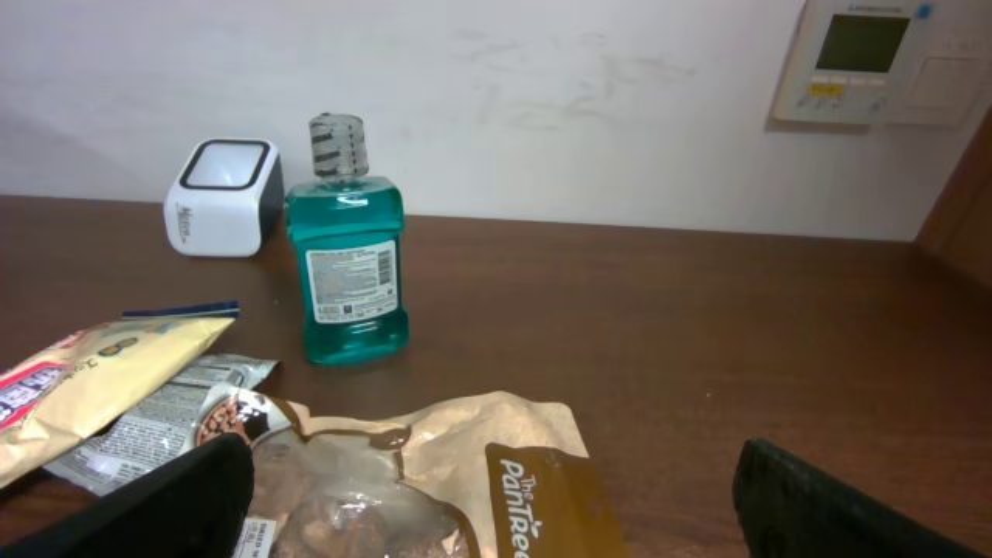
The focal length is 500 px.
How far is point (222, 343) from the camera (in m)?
0.389
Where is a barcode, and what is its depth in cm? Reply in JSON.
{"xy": [383, 254], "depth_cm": 34.3}
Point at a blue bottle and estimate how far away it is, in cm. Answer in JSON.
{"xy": [346, 217], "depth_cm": 31.8}
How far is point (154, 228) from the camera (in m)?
0.556
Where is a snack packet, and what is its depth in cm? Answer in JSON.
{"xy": [84, 380], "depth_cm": 26.9}
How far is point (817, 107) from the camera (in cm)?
57.3
